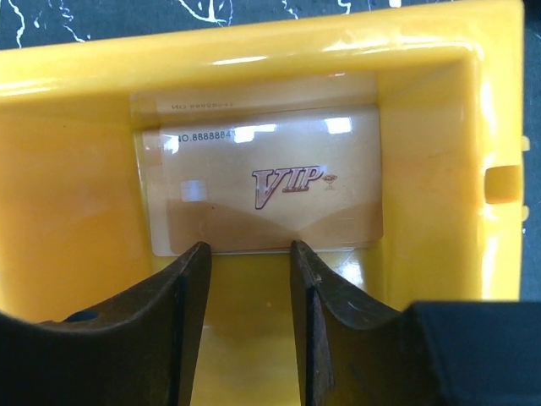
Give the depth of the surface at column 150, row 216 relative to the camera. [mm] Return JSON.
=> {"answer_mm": 150}
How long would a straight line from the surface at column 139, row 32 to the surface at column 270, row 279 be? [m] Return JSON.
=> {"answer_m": 0.113}
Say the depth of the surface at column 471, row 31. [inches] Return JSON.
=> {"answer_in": 3.3}
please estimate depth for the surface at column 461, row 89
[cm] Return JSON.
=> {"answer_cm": 8.7}
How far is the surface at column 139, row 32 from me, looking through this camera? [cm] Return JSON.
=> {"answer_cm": 14.5}
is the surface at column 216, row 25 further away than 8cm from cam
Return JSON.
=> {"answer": true}
